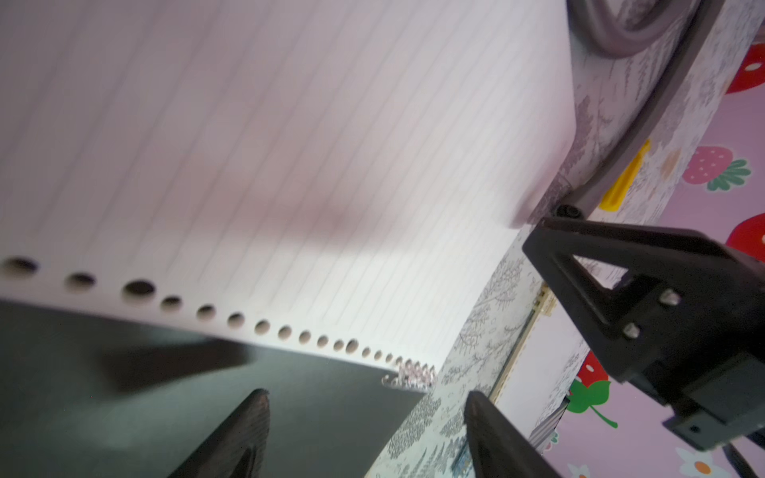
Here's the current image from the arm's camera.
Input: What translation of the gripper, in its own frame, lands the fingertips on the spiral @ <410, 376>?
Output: 24 mm to the right, 59 mm down and 57 mm forward.
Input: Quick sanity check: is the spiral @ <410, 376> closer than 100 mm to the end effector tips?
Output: Yes.
